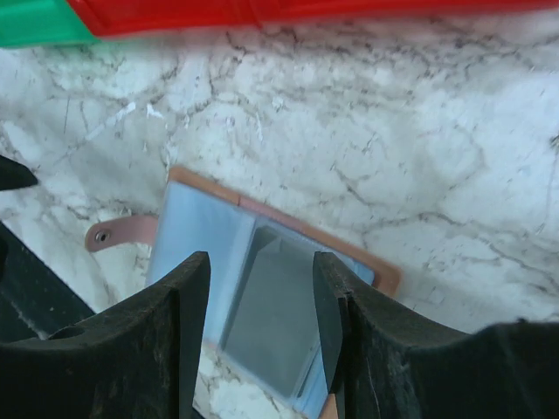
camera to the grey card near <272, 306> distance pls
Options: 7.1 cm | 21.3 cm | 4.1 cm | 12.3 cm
21.3 cm
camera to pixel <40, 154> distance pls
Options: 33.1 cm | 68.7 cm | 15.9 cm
33.1 cm
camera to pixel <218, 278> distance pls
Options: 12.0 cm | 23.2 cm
23.2 cm
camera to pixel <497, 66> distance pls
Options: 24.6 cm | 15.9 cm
15.9 cm
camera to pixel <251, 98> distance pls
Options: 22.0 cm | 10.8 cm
22.0 cm
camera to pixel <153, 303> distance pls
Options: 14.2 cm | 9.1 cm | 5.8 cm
9.1 cm
